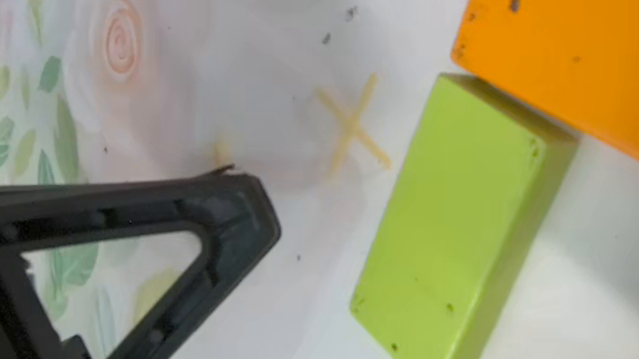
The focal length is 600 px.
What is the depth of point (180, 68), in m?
0.218
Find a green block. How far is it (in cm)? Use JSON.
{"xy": [485, 157], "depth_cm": 12.1}
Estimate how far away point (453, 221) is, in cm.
12.6
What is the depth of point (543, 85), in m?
0.113
